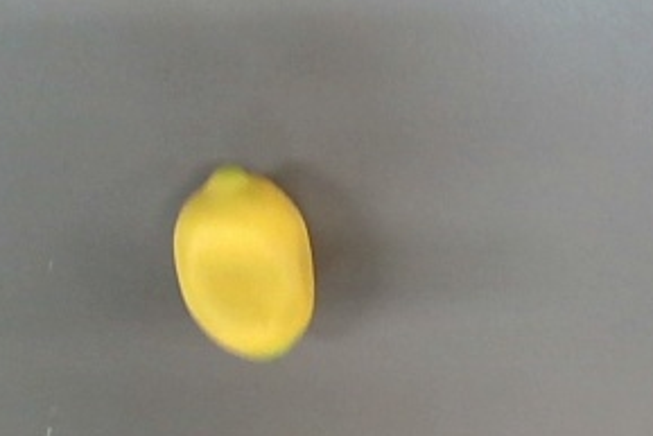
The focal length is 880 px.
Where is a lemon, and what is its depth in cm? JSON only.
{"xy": [240, 233], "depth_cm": 39.0}
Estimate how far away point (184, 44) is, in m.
0.410
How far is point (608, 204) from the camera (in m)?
0.432
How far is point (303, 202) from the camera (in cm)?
43.5
